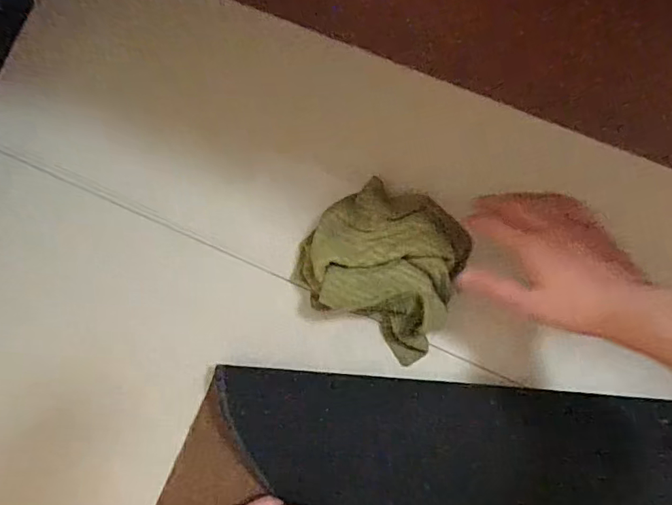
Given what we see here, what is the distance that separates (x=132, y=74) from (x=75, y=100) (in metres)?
0.081

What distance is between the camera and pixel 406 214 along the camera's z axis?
1.526 feet

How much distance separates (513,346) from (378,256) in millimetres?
150

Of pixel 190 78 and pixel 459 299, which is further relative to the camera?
pixel 190 78

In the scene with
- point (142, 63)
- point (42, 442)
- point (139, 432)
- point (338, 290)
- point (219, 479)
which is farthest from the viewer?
point (139, 432)

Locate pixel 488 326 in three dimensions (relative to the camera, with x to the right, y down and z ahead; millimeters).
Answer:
(142, 69, 470)

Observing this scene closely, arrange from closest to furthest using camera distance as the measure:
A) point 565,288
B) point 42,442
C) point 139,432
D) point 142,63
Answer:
point 565,288, point 142,63, point 42,442, point 139,432

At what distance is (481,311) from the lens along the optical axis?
47.2 centimetres

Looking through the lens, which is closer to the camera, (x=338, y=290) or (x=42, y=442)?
(x=338, y=290)

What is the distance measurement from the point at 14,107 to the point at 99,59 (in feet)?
0.390

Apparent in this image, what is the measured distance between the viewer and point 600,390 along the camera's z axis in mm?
445

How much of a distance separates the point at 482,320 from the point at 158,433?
0.690 meters

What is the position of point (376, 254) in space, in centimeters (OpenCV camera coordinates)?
(3.6, 0.2, 45.1)

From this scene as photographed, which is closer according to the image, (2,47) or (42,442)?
(2,47)

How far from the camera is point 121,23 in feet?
2.013

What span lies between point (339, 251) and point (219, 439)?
218mm

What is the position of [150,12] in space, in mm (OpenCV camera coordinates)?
(-231, -298, 629)

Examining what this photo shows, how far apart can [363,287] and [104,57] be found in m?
0.431

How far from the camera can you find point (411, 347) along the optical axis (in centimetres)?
46.3

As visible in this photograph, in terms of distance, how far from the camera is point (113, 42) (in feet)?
2.002

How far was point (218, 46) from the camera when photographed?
68.8cm

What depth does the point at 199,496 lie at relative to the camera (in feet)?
1.594

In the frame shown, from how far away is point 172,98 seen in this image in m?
0.670
